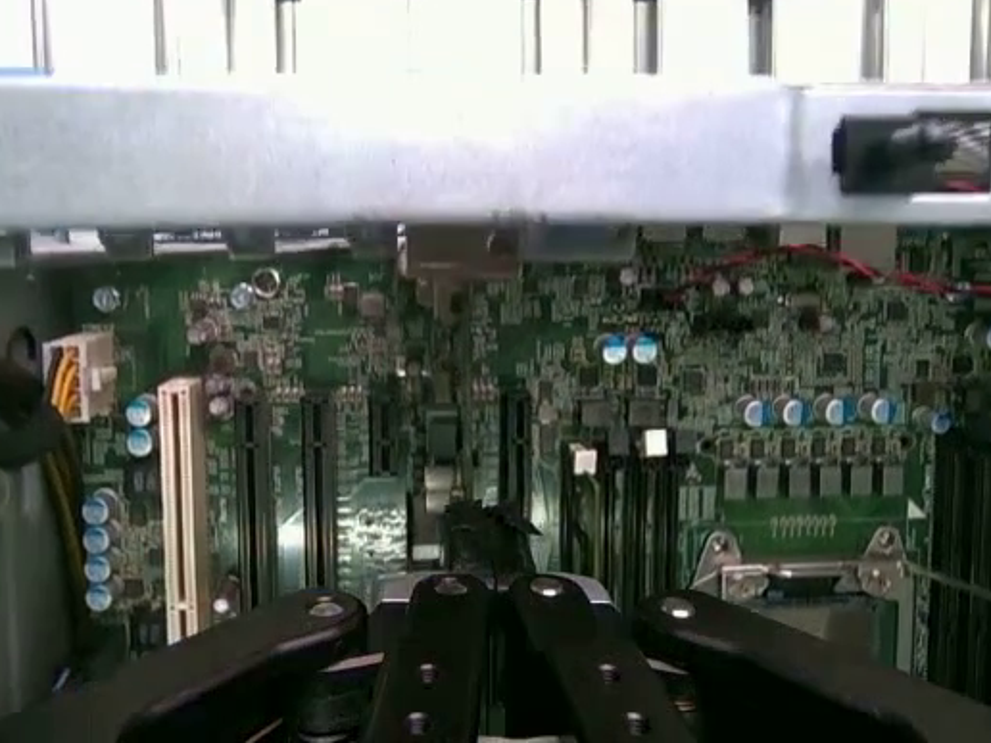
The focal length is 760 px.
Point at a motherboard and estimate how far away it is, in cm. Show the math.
Location: (705, 407)
Edges: (80, 445), (938, 450)
Span in pixels = sqrt((938 - 80)^2 + (450 - 445)^2) = 858 px
True span: about 27.6 cm
Distance from the camera = focal length * true span / span in pixels = 760 * 27.6 / 858 = 24.4 cm
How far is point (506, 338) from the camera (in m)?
0.238
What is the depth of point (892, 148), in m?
0.088
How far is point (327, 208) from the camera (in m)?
0.084
